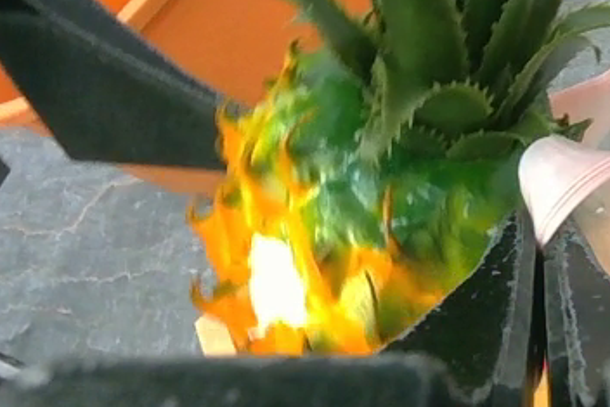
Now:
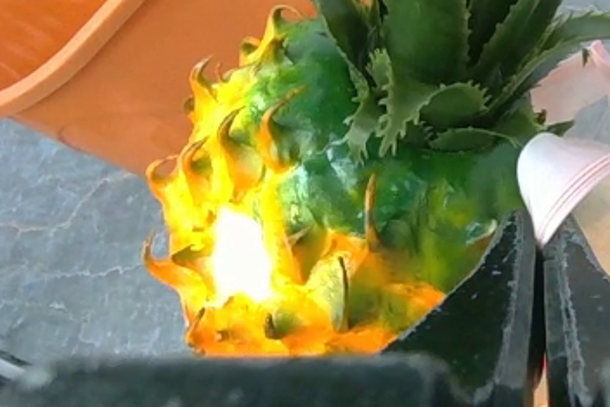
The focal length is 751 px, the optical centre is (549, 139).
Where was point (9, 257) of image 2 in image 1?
[15, 261]
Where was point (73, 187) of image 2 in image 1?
[79, 191]
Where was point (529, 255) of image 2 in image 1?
on the gripper
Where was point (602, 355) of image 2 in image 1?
on the gripper
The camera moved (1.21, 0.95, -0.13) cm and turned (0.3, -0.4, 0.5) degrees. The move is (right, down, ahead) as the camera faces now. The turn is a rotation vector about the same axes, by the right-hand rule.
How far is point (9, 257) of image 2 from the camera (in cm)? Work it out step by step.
Match in image 1: (15, 261)
Lens distortion: too large to triangulate
Depth ≈ 60.5 cm
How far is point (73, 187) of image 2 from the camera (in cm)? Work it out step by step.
Match in image 1: (79, 191)
Lens distortion: small
Corrected for the turn = (79, 191) rotated by (-0.3, 0.4, -0.5) degrees = (87, 199)
Parallax in x = 87 - 73 = 14 px
Pixels from centre = 87 - 549 = -462 px
Depth = (focal length * move right - pixels from centre * move ahead) / parallax = (751 * 1.21 - (-462) * (-0.13)) / 14 = (908.71 - 60.06) / 14 = 848.65 / 14 = 60.6 cm
